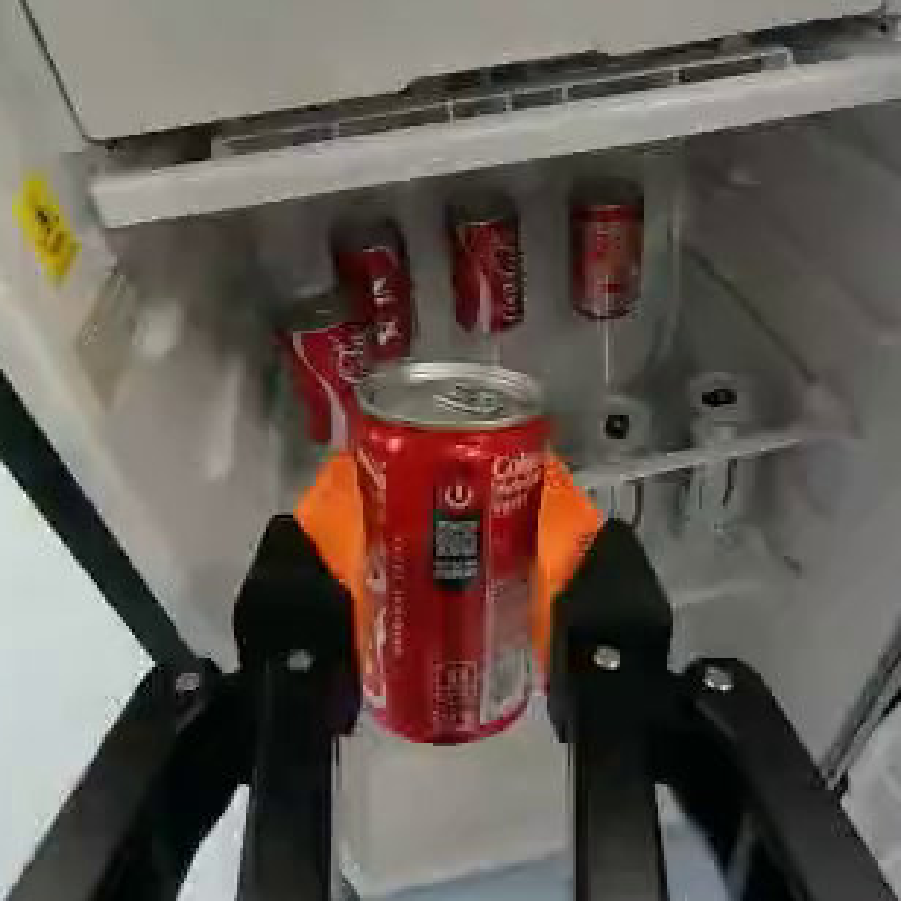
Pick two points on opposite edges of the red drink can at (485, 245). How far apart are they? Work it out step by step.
Real size ≈ 11.0 cm
Edges: (481, 191), (492, 331)
Apparent size = √((492 - 481)² + (331 - 191)²) = 140 px
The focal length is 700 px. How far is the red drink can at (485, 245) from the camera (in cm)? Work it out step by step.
Distance from the camera = focal length · real size / apparent size = 700 · 11.0 / 140 = 55.0 cm
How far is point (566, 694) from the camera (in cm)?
13.1
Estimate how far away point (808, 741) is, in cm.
59.4
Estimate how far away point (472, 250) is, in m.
0.53
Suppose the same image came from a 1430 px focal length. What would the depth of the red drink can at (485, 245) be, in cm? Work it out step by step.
Distance from the camera = focal length · real size / apparent size = 1430 · 11.0 / 140 = 112.4 cm
